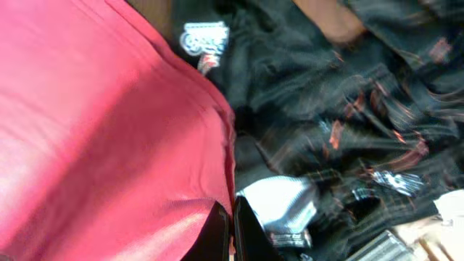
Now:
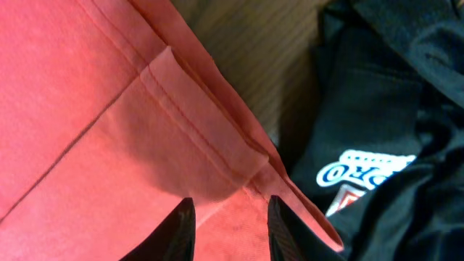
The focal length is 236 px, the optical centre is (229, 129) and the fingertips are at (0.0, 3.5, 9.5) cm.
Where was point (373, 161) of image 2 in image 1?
[202, 27]
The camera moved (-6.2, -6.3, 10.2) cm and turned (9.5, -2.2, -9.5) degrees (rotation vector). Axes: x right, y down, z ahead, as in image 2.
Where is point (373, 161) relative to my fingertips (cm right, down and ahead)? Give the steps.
Same point in image 1: (202, 27)
Lens distortion: small
Corrected for the turn = (202, 27) rotated by (-9.5, 2.2, 9.5) degrees = (225, 69)
Parallax in x = 225 − 373 = -148 px
Pixels from centre = 225 − 229 = -4 px
Depth = (focal length × move right − pixels from centre × move ahead) / parallax = (236 × (-6.2) − (-4) × 10.2) / (-148) = (-1463.2 − (-40.8)) / (-148) = -1422.4 / (-148) = 9.6 cm
Right of the camera = (x − centre x) × depth / focal length = (373 − 229) × 9.6 / 236 = 5.9 cm
Down from the camera = (y − centre y) × depth / focal length = (161 − 129) × 9.6 / 236 = 1.3 cm
From the fingertips = (right, down, depth) − fingertips = (5.9, 1.3, 9.6) − (0.0, 3.5, 9.5) = (5.9, -2.2, 0.1) cm
Between the fingers? no
